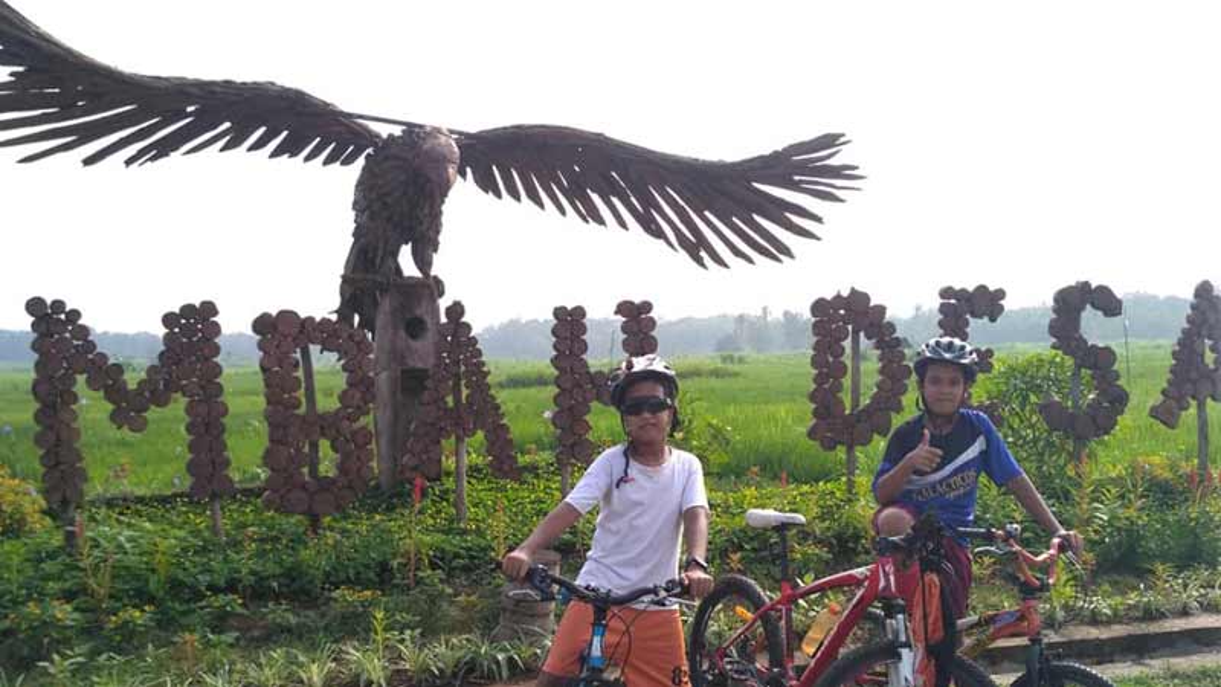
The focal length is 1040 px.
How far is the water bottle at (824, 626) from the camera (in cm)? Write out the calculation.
Opposite edges: (838, 604), (802, 653)
True size ≈ 19.7 cm
Size in pixels = √((838 − 802)² + (653 − 604)²) = 61 px
Distance from the camera = focal length × true size ÷ size in pixels = 1040 × 19.7 ÷ 61 = 335.9 cm
